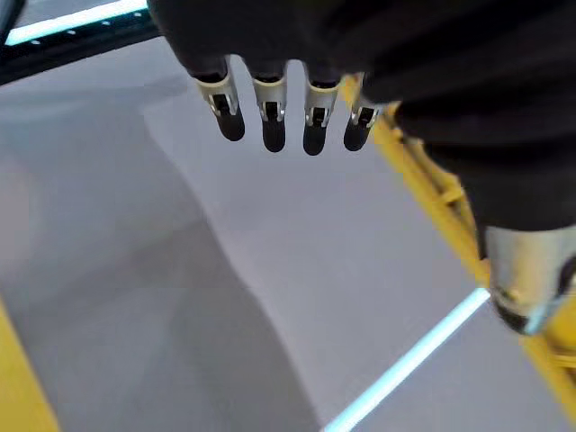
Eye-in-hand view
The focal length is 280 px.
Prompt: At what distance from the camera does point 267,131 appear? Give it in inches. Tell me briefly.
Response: The distance between the lens and point 267,131 is 6.6 in.

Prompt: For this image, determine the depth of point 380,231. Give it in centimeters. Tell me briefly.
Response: Along the camera's viewing axis, point 380,231 is 68.0 cm out.

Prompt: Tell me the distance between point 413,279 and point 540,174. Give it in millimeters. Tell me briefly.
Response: Measured in 3D, the distance from point 413,279 to point 540,174 is 636 mm.

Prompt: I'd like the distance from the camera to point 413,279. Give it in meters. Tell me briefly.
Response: Seen from the camera, point 413,279 lies at a depth of 0.666 m.

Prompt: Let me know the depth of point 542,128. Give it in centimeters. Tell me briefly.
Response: Looking through the camera, point 542,128 is about 6.9 cm away.

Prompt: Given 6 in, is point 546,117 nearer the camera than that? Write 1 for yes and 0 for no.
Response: 1

